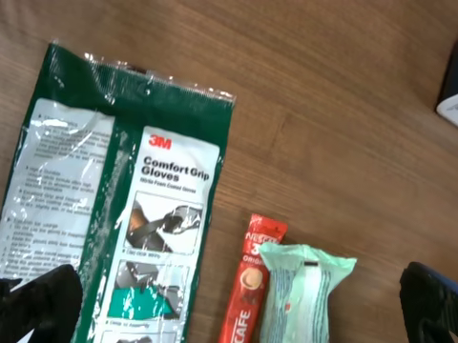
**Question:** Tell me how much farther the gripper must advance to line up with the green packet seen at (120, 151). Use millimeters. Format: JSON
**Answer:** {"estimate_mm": 126}

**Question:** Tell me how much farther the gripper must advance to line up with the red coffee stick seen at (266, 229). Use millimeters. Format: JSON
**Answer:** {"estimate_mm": 135}

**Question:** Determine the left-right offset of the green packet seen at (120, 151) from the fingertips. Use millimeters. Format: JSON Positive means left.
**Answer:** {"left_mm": 84}

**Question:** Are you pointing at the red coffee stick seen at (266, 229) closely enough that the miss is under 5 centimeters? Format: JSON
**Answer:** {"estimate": false}

